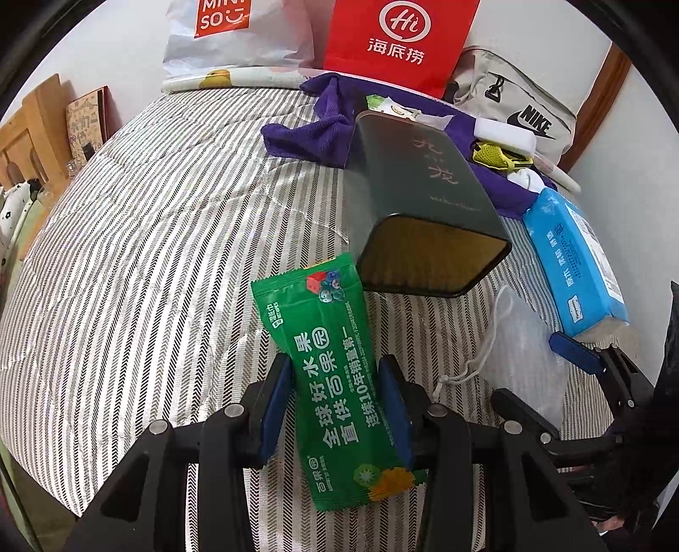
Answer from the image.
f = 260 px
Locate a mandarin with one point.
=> I can't tell, because I don't see any mandarin.
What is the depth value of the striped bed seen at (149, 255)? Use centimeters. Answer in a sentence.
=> The estimated depth of the striped bed seen at (149, 255) from the camera is 13.7 cm.
